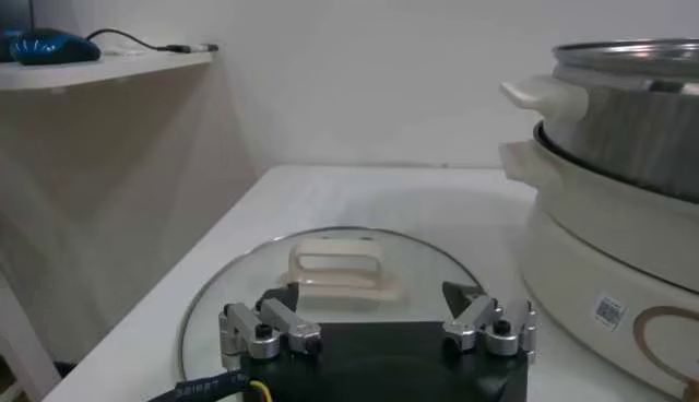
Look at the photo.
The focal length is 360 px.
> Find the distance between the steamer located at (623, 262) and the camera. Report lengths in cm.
24.2cm.
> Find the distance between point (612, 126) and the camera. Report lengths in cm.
22.6cm.
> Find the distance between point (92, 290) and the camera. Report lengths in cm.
91.6cm.
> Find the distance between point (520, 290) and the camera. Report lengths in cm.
35.6cm.
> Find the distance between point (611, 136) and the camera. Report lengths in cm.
22.8cm.
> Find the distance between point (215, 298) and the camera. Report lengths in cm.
35.3cm.
